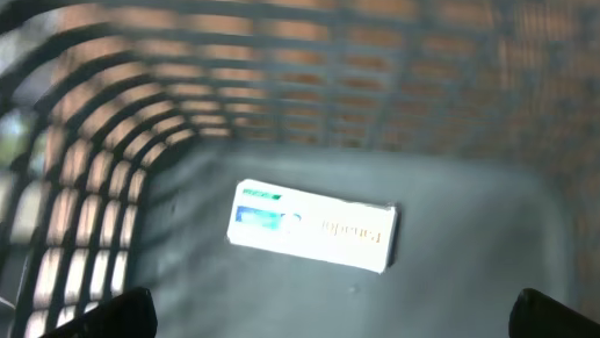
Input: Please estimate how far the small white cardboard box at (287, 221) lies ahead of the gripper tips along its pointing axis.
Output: 18.1 cm
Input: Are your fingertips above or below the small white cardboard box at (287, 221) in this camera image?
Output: Below
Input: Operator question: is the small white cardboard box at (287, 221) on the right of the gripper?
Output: No
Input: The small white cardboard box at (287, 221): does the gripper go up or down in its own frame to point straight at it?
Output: Down
